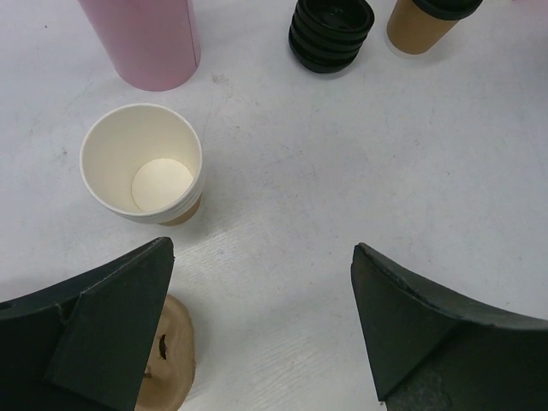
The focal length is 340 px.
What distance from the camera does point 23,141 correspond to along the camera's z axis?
366mm

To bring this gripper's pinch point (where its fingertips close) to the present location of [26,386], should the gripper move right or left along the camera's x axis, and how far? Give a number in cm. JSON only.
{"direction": "left", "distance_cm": 4.4}

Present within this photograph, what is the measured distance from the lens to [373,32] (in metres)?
0.448

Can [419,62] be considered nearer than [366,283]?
No

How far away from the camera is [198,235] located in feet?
1.203

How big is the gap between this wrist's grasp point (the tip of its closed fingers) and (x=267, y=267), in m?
0.223

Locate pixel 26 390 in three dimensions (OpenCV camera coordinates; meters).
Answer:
(-0.049, 0.036, 0.066)

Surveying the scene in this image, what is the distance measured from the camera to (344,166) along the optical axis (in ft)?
1.319

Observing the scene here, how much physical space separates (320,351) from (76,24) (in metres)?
0.475

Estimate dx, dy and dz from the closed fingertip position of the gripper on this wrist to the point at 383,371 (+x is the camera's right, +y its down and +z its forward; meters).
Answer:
(0.040, 0.034, -0.044)

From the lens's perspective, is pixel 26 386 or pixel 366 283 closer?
pixel 26 386

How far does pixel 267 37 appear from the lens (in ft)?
1.404

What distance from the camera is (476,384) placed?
6.0cm

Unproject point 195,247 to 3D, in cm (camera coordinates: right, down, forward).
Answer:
(-8.3, 4.2, 36.4)

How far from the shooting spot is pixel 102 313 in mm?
90

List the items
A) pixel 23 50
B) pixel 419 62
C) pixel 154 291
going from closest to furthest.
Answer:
pixel 154 291, pixel 23 50, pixel 419 62

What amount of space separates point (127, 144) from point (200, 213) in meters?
0.114

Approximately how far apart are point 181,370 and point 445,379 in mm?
254

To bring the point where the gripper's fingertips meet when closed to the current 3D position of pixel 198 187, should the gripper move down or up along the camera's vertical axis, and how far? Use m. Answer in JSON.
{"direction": "up", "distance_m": 0.034}

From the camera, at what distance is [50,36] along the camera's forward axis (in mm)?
396

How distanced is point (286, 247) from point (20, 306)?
31.0 cm

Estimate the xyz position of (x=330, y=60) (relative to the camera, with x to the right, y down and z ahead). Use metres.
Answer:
(0.068, -0.175, 0.395)

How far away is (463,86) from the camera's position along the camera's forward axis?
44.5 cm

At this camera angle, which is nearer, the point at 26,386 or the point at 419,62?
the point at 26,386

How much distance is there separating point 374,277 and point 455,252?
0.335 metres

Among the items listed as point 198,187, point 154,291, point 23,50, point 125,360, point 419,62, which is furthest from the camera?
point 419,62

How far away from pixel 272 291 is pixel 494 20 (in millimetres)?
490
